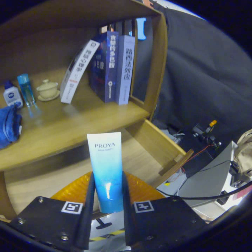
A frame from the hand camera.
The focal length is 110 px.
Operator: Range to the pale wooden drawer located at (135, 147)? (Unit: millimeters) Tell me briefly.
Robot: About 367 mm from the camera.
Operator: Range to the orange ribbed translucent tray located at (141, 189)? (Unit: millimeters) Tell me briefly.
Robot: About 95 mm from the camera.
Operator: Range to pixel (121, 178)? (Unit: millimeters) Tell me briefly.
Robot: About 128 mm from the camera.
